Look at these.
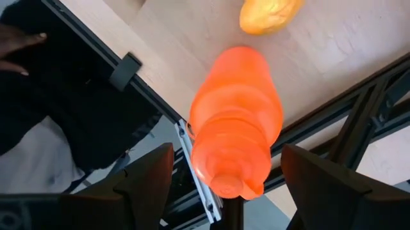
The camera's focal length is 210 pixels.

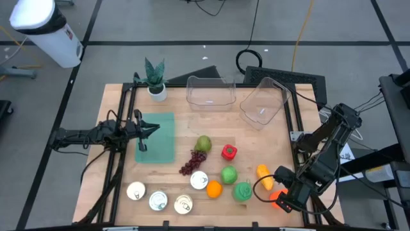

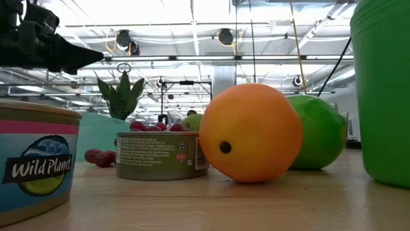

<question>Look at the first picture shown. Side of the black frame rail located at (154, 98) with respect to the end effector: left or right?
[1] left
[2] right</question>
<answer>1</answer>
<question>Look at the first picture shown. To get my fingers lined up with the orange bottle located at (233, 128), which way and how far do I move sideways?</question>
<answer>Right: 0.005 m</answer>
